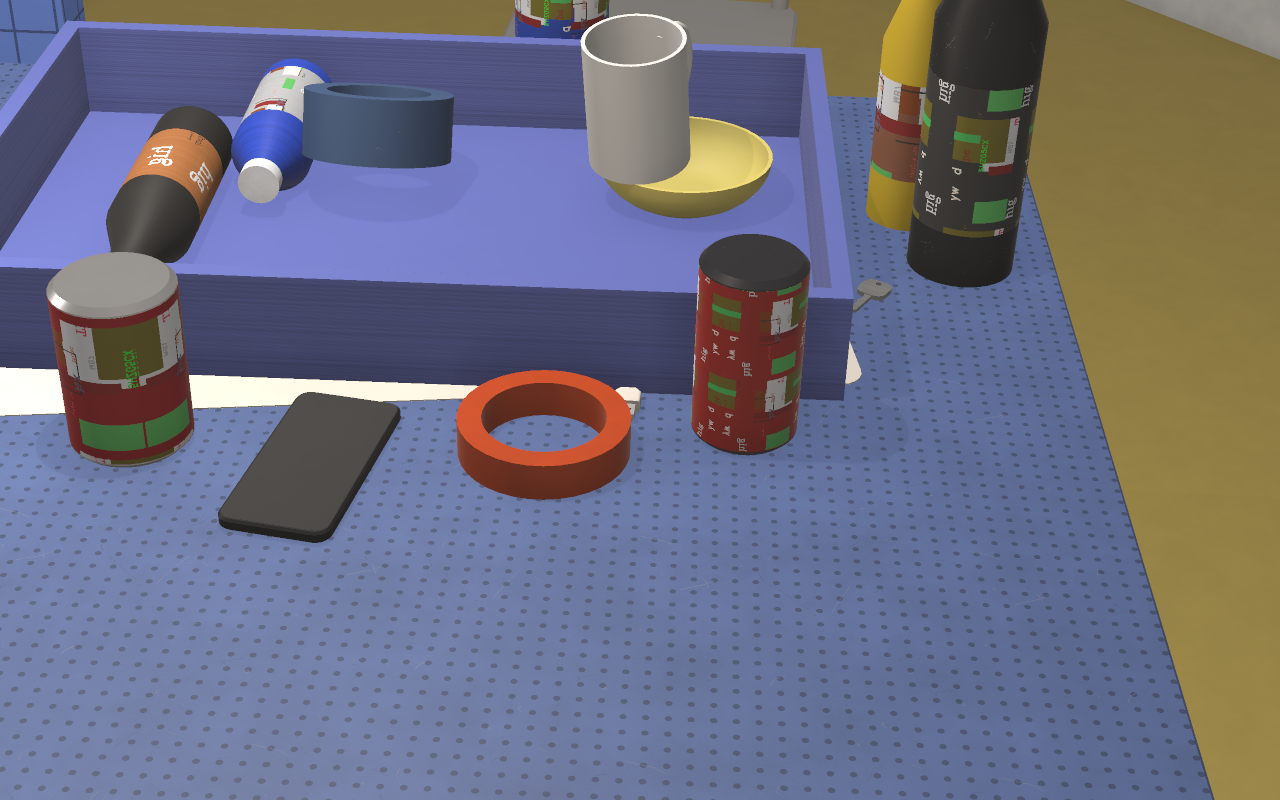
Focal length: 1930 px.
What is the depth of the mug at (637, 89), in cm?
138.5
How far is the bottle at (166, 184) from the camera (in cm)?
132.4
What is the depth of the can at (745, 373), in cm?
117.0
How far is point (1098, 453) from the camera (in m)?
1.195
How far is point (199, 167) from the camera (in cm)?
137.8
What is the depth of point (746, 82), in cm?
153.7
